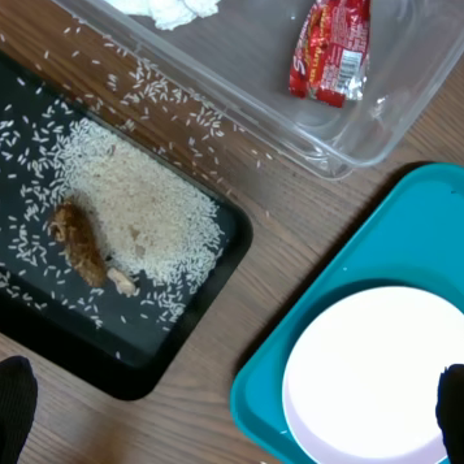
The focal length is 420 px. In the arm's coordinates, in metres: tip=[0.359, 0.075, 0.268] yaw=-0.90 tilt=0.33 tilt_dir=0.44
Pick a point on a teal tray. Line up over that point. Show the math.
Teal tray: at (443, 242)
Going straight down, the gripper lands at: (213, 228)
Offset right in the picture ≈ 0.207 m
Offset up in the picture ≈ -0.012 m
Picture right, in the arm's axes = (cos(yaw), sin(yaw)) = (cos(-0.90), sin(-0.90)) = (0.622, -0.783)
Picture up, in the arm's axes = (-sin(yaw), cos(yaw)) = (0.783, 0.622)
Move = offset right × picture right + offset up × picture up = 0.207 × (0.622, -0.783) + (-0.012) × (0.783, 0.622) = (0.119, -0.170) m
New position = tip + move = (0.359, 0.075) + (0.119, -0.170) = (0.478, -0.095) m
Distance to move = √(0.119² + (-0.170)²) = 0.208 m
Lined up before the move (within 0.02 m)? 0.208 ≥ 0.02, so no
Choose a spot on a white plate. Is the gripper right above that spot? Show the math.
White plate: at (374, 351)
Going straight down, the gripper lands at: (213, 228)
Offset right in the picture ≈ 0.148 m
Offset up in the picture ≈ -0.114 m
Picture right, in the arm's axes = (cos(yaw), sin(yaw)) = (cos(-0.90), sin(-0.90)) = (0.622, -0.783)
Picture up, in the arm's axes = (-sin(yaw), cos(yaw)) = (0.783, 0.622)
Move = offset right × picture right + offset up × picture up = 0.148 × (0.622, -0.783) + (-0.114) × (0.783, 0.622) = (0.003, -0.187) m
New position = tip + move = (0.359, 0.075) + (0.003, -0.187) = (0.362, -0.112) m
Distance to move = √(0.003² + (-0.187)²) = 0.187 m
Lined up (within 0.02 m)? 0.187 ≥ 0.02, so no
